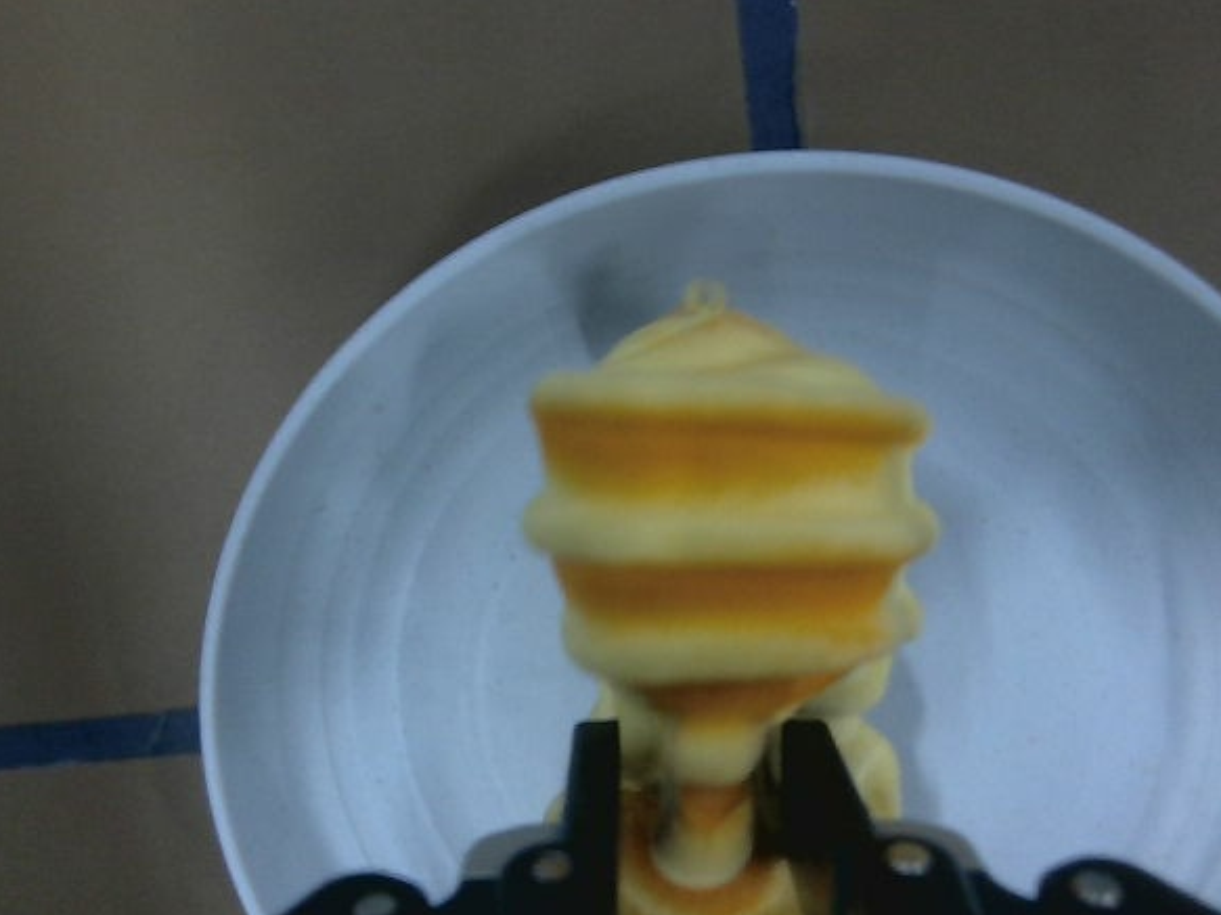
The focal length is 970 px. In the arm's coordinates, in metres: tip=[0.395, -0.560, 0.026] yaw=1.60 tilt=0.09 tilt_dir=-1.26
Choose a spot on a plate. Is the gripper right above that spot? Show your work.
Plate: at (1092, 687)
Spot straight below the gripper: (700, 781)
Gap right in the image ≈ 0.074 m
Gap up in the image ≈ 0.004 m
Image right, in the arm's axes = (cos(yaw), sin(yaw)) = (cos(1.60), sin(1.60)) = (-0.029, 1.000)
Image up, in the arm's axes = (-sin(yaw), cos(yaw)) = (-1.000, -0.029)
Move = gap right × image right + gap up × image up = 0.074 × (-0.029, 1.000) + 0.004 × (-1.000, -0.029) = (-0.006, 0.074) m
New position = tip + move = (0.395, -0.560) + (-0.006, 0.074) = (0.389, -0.486) m
Length of the move = √((-0.006)² + 0.074²) = 0.074 m
Lined up (within 0.02 m)? 0.074 ≥ 0.02, so no
